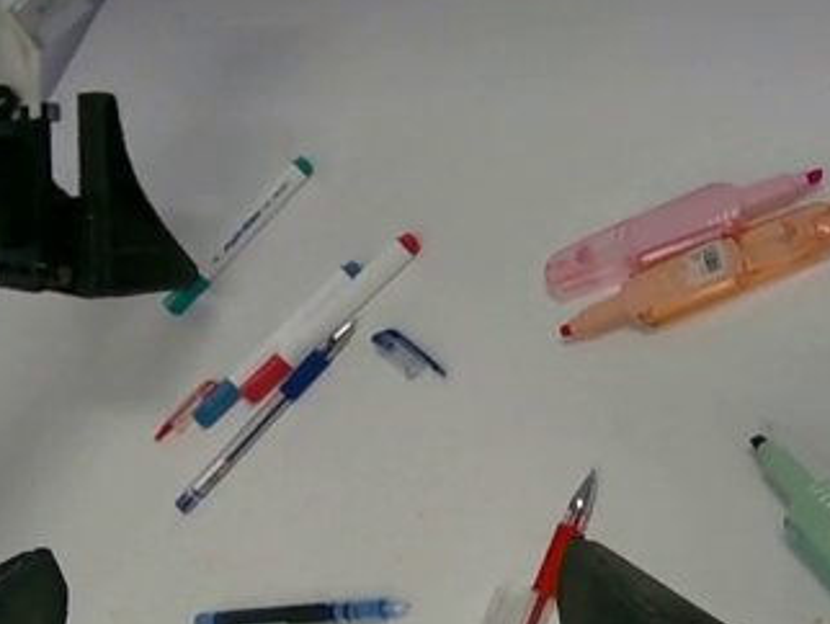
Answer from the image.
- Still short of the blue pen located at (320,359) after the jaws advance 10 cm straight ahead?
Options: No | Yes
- Yes
